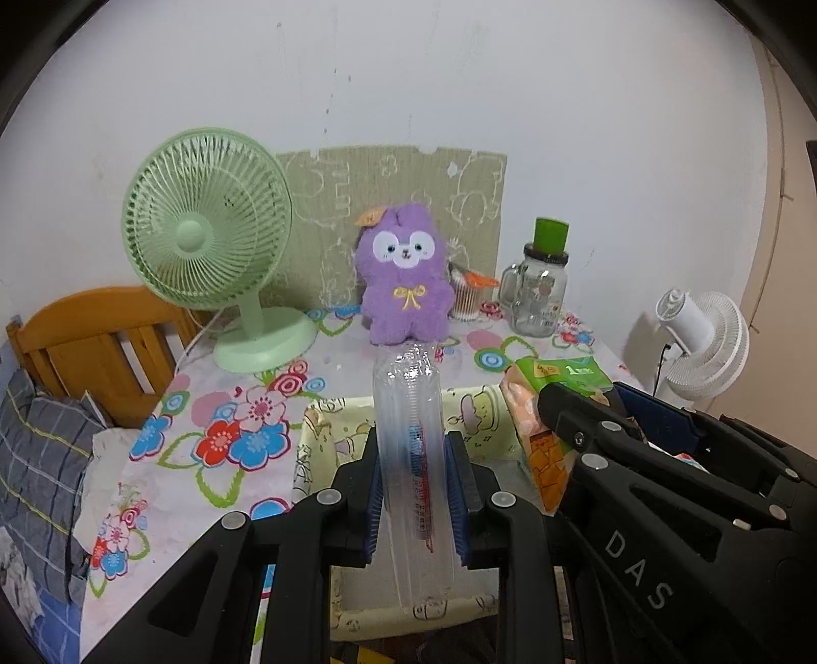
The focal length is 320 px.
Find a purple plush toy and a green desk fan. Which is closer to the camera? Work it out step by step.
Purple plush toy: pixel (401, 250), depth ≈ 43.0 cm
Green desk fan: pixel (208, 206), depth ≈ 23.4 cm
Comparison: 23.4 < 43.0
Closer to the camera: green desk fan
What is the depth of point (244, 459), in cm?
27.9
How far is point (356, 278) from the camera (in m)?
0.539
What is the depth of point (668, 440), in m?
0.096
